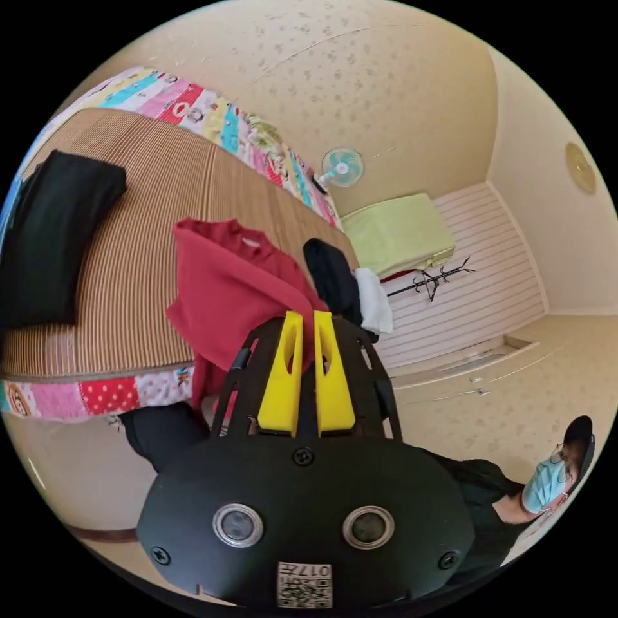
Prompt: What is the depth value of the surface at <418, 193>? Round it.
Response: roughly 1.98 meters

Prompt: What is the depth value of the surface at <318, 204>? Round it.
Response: roughly 1.23 meters

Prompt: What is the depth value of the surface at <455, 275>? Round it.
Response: roughly 2.06 meters

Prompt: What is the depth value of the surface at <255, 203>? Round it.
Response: roughly 0.63 meters

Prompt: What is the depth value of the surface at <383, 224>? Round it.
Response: roughly 2.11 meters

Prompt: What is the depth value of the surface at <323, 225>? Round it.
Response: roughly 1.16 meters

